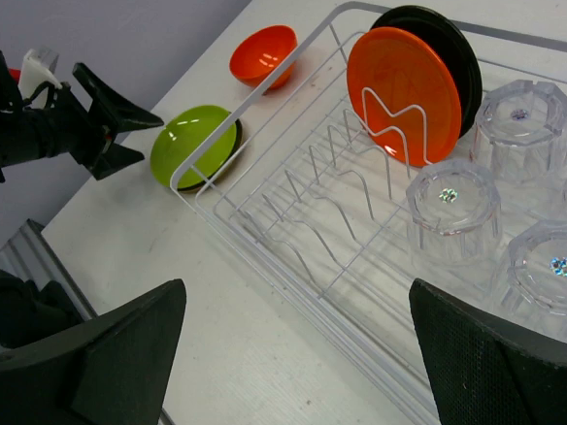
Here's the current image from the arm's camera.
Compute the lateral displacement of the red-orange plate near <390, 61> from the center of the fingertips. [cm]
My estimate is 9.2 centimeters right.
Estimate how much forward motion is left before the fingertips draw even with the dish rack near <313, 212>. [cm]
23.6 centimeters in the pointing direction.
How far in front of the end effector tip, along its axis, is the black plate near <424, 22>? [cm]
28.7 centimeters in the pointing direction.
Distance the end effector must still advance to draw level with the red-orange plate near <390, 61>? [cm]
28.7 centimeters in the pointing direction.
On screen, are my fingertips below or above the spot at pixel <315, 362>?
The fingertips appear above the spot at pixel <315, 362> in the picture.
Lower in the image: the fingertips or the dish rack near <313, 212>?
In the image, the fingertips appear lower than the dish rack near <313, 212>.
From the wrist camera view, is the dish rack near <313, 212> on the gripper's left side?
Nope
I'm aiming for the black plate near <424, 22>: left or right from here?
It's right for the black plate near <424, 22>.
